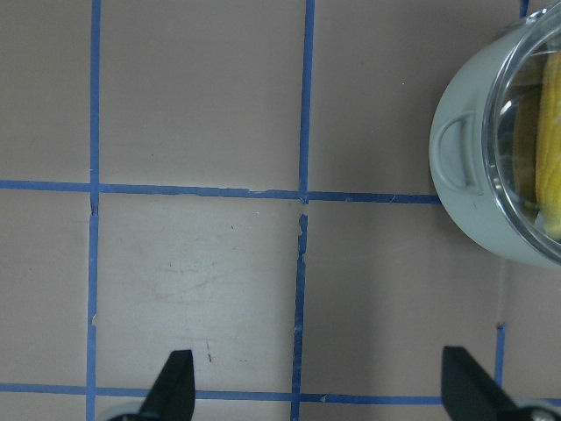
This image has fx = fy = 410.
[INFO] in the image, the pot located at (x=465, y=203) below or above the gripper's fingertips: above
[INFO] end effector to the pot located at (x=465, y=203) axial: 22.8 centimeters
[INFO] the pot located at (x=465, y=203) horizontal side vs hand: right
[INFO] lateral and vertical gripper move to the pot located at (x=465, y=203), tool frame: 15.7 centimeters right, 4.1 centimeters up
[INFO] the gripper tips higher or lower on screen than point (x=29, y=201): lower
